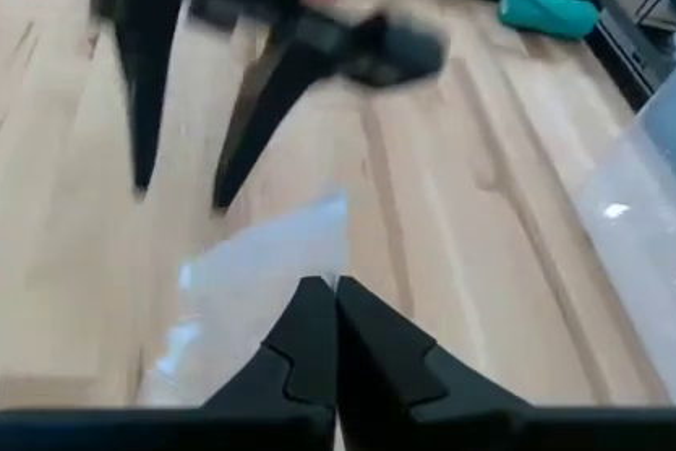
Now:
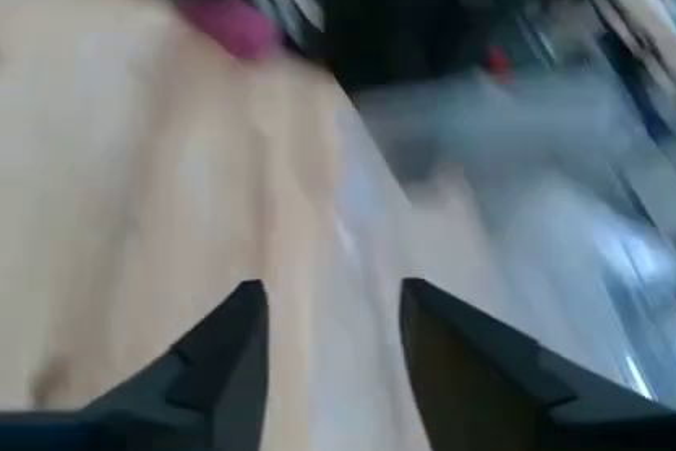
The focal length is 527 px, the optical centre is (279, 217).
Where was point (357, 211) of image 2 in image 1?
[484, 123]
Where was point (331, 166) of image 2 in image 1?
[446, 84]
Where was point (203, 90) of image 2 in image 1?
hidden
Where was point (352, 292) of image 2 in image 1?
[496, 204]
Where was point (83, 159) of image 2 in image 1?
[199, 125]
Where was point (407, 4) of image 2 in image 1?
moved
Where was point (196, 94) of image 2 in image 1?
hidden
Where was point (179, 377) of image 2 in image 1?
on the gripper
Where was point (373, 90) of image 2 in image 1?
moved
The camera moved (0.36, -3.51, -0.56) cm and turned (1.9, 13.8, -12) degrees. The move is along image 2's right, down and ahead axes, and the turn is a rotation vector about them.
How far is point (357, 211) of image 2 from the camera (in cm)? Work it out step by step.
Match in image 1: (484, 123)
Lens distortion: small
With the camera's turn undone = (484, 123) rotated by (-1.9, -13.8, 12) degrees = (360, 175)
Shift in y = 175 - 211 = -36 px
Pixels from centre = 175 - 217 = -42 px
Depth = (focal length * move down - pixels from centre * move ahead) / shift = (527 * (-3.51) - (-42) * (-0.56)) / (-36) = (-1849.77 - 23.52) / (-36) = -1873.29 / (-36) = 52.0 cm
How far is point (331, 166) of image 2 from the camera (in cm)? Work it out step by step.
Match in image 1: (446, 84)
Lens distortion: small
With the camera's turn undone = (446, 84) rotated by (-1.9, -13.8, 12) degrees = (335, 131)
Shift in y = 131 - 166 = -35 px
Pixels from centre = 131 - 217 = -86 px
Depth = (focal length * move down - pixels from centre * move ahead) / shift = (527 * (-3.51) - (-86) * (-0.56)) / (-35) = (-1849.77 - 48.16) / (-35) = -1897.93 / (-35) = 54.2 cm
